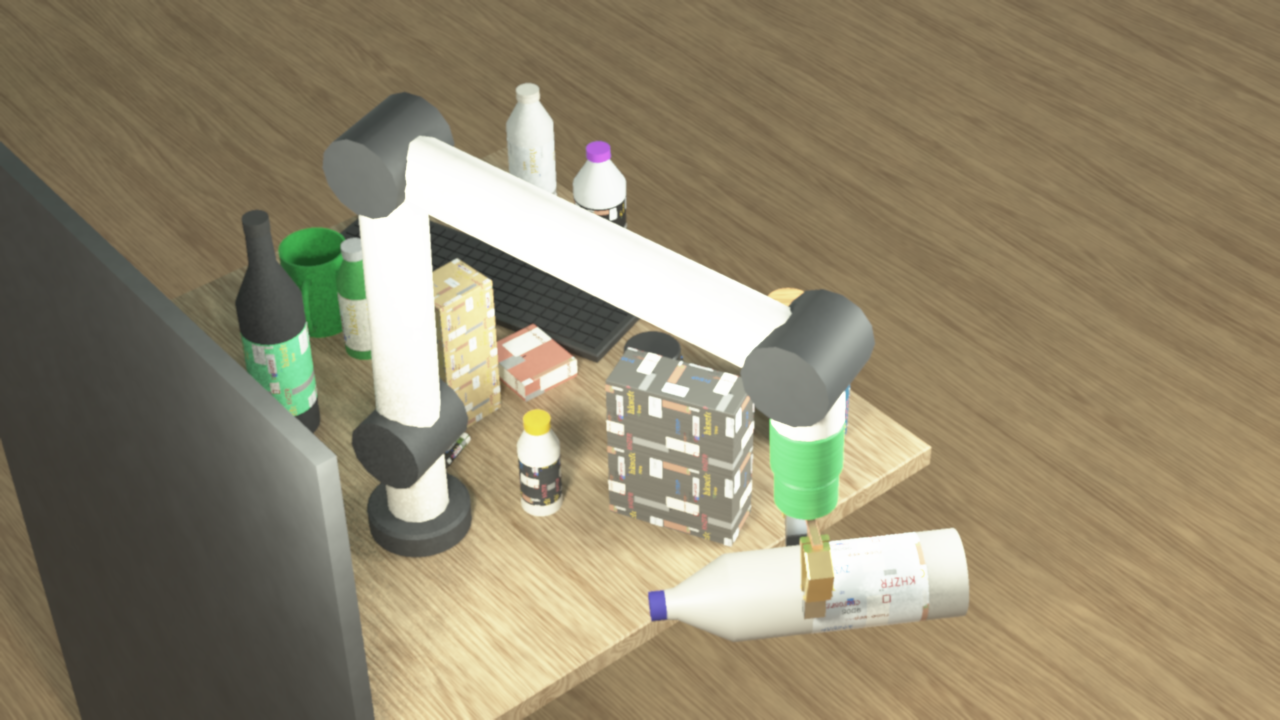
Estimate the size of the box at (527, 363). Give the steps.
Actual span ≈ 8.6 cm
Opposite edges: (499, 378), (560, 346)
Span in the image = √((560 − 499)² + (378 − 346)²) = 69 px
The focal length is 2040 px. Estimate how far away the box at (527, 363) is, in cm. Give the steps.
Distance = focal length × actual span / span in the image = 2040 × 8.6 / 69 = 254.3 cm
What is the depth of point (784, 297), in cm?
238.8
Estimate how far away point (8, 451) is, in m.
2.57
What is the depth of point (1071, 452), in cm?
343.1
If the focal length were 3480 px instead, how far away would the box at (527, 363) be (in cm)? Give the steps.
Distance = focal length × actual span / span in the image = 3480 × 8.6 / 69 = 433.7 cm
